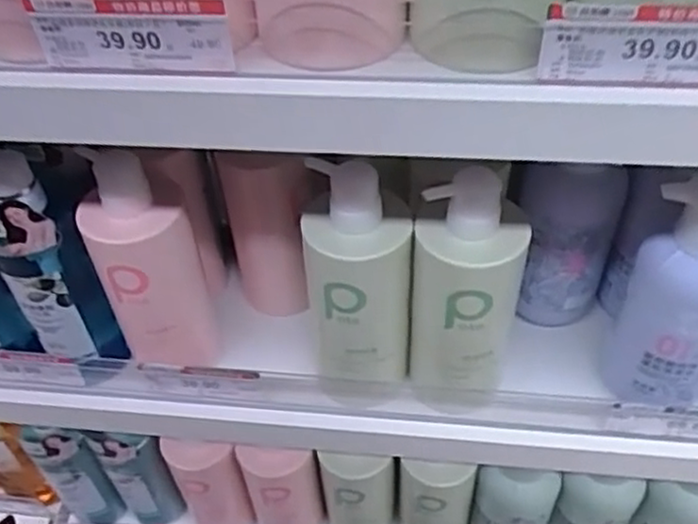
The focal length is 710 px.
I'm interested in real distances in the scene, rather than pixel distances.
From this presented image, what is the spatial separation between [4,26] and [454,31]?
0.745 feet

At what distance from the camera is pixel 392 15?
1.113ft

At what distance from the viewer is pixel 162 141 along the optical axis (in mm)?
373

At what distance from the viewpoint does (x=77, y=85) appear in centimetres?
36.3

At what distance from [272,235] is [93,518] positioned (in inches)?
17.59

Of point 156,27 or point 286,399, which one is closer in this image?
point 156,27

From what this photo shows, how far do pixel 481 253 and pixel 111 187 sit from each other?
0.261 meters

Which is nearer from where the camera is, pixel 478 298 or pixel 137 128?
pixel 137 128

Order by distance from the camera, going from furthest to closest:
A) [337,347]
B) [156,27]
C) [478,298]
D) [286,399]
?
[286,399], [337,347], [478,298], [156,27]

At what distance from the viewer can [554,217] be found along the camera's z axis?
21.68 inches

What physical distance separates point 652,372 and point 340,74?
0.343m

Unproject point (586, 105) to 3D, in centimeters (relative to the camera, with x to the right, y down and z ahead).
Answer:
(11.2, -7.4, 33.4)

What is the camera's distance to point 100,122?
0.368 metres

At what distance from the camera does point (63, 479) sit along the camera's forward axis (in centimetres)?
75.0

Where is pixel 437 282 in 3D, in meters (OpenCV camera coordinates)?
(0.061, 0.014, 0.488)

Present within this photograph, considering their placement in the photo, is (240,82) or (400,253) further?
(400,253)

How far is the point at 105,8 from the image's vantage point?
13.38 inches

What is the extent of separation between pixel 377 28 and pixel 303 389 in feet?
1.111

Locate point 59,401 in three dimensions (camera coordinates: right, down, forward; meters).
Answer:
(-0.247, 0.119, 0.606)

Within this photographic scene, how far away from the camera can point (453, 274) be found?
47.6cm

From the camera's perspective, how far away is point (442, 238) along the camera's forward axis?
0.481 m

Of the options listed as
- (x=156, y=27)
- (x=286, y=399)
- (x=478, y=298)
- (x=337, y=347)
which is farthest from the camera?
(x=286, y=399)

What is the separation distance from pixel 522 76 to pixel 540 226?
23.5cm
